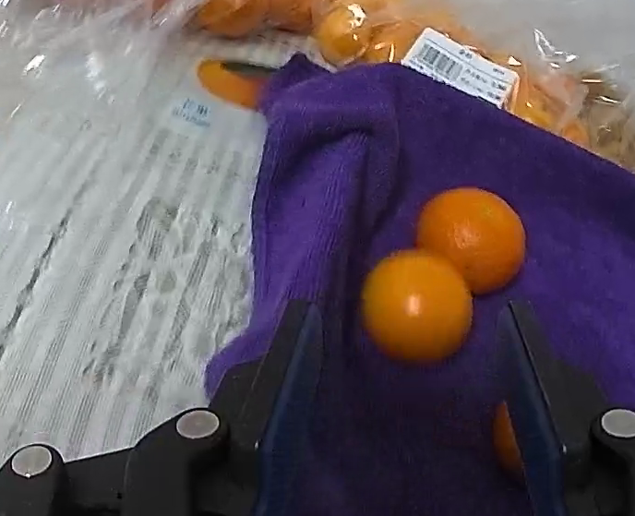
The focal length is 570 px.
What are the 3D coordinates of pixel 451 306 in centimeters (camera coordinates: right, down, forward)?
(3.9, 1.5, 16.3)

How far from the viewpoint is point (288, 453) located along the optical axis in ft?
0.29

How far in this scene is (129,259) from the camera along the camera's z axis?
17.5 centimetres

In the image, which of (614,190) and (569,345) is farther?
(614,190)

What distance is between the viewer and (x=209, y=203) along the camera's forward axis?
7.94 inches

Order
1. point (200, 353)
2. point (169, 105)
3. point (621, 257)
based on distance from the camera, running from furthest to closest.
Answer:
1. point (621, 257)
2. point (169, 105)
3. point (200, 353)

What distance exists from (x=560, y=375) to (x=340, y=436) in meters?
0.08

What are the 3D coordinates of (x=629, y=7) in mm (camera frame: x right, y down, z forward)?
(195, -155, 294)

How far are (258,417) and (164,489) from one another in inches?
0.80

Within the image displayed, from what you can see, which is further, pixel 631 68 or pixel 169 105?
pixel 631 68

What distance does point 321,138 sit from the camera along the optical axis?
7.31 inches

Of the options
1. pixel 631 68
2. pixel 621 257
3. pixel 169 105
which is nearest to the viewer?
pixel 169 105

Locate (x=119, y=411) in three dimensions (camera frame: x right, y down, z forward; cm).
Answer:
(-5.4, 4.2, 14.3)

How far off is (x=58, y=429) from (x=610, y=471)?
0.13 meters

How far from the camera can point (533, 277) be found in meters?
0.22

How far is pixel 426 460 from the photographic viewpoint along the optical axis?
0.16 meters

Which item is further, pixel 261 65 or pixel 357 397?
pixel 261 65

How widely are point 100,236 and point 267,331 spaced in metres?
0.07

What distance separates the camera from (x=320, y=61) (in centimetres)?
28.9

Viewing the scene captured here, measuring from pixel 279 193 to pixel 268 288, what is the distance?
0.119ft

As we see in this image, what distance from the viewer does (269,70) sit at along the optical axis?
26.6cm

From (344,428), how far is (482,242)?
80 mm

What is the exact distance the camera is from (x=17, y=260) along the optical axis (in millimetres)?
159
